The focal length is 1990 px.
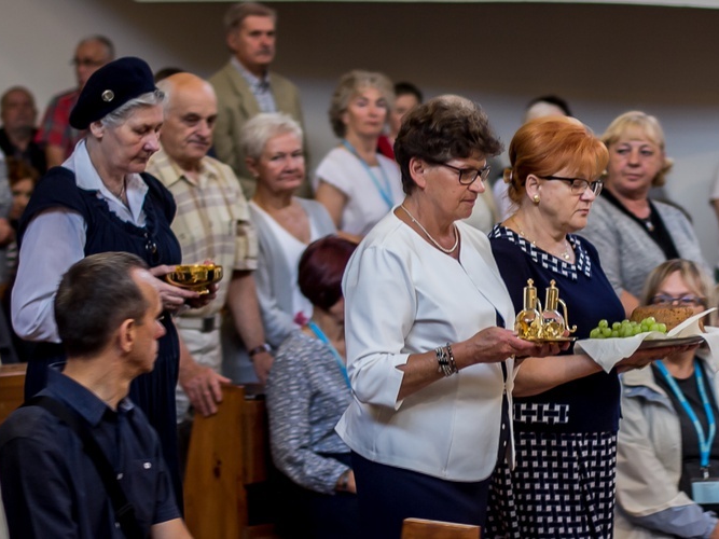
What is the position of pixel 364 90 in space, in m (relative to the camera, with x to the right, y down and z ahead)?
(0.02, -0.76, 8.40)

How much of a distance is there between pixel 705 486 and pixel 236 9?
12.2 ft

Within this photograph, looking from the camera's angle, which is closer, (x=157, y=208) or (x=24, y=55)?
(x=157, y=208)

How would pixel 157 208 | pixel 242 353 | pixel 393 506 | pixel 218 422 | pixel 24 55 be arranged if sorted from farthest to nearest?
pixel 24 55
pixel 242 353
pixel 218 422
pixel 157 208
pixel 393 506

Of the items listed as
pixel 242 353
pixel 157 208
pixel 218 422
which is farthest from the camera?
pixel 242 353

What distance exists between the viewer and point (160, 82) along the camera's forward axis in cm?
638

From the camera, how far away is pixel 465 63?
429 inches

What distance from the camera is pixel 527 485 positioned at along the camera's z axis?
453 cm

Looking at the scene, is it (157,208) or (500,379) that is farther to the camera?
(157,208)

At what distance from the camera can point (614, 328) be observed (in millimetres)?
4413

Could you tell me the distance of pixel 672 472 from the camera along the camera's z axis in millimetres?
5664

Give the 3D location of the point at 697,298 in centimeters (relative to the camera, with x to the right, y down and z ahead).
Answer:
(100, 8, 583)

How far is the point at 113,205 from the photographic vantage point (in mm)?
4641

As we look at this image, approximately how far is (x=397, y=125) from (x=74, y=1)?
2.05 m

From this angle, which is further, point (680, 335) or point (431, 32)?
point (431, 32)

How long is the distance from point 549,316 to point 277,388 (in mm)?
1688

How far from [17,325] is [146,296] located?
2.28 feet

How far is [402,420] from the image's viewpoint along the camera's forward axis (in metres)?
4.03

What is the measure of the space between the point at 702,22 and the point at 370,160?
10.4 ft

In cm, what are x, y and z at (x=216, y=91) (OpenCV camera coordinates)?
(-60, -75, 836)

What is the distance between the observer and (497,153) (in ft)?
13.7

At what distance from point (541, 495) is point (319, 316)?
55.1 inches

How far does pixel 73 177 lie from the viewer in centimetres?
455
